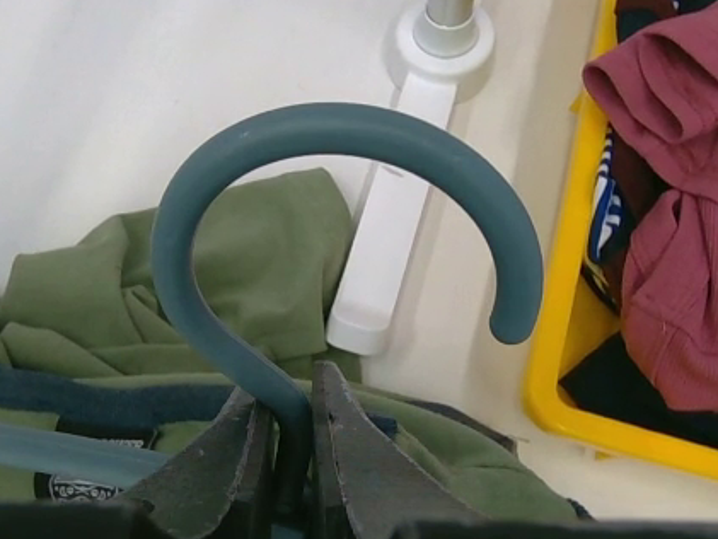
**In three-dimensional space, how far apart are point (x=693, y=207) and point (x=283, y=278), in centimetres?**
18.1 cm

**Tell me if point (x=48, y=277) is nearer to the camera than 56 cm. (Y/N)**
Y

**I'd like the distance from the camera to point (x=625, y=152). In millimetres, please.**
304 mm

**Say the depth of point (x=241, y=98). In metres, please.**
0.383 m

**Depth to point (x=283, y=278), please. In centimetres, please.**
32.0 cm

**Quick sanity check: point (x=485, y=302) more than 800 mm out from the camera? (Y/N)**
N

